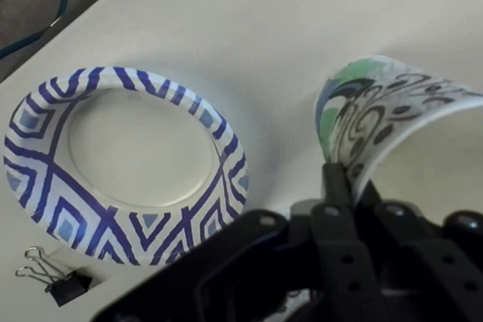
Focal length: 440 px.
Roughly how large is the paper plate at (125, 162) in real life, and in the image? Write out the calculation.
Physical size: about 14.7 cm
Opposite edges: (5, 136), (245, 196)
Size in the image = sqrt((245 - 5)^2 + (196 - 136)^2) = 247 px
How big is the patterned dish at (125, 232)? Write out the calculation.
Physical size: about 14.7 cm
Opposite edges: (5, 136), (245, 196)
Size in the image = sqrt((245 - 5)^2 + (196 - 136)^2) = 247 px
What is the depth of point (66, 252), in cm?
35.8
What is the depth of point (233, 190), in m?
0.283
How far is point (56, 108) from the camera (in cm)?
26.1
